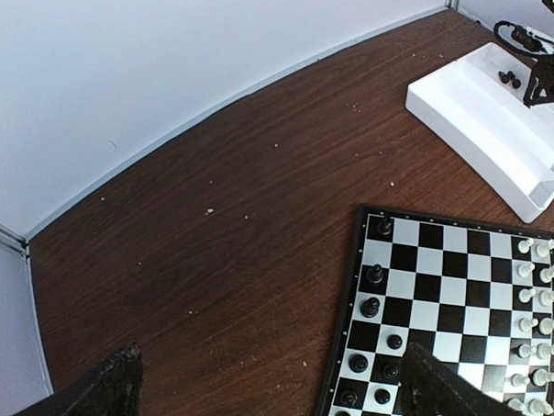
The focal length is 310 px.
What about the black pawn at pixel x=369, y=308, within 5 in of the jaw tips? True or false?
False

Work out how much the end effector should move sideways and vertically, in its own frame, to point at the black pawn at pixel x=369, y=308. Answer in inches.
Right by 4.0 in and down by 5.3 in

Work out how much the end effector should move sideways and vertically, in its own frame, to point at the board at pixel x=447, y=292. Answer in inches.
Right by 7.7 in and down by 4.9 in

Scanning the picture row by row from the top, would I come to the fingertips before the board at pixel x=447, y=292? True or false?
False

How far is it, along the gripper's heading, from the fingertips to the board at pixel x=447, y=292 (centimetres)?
16.7 cm

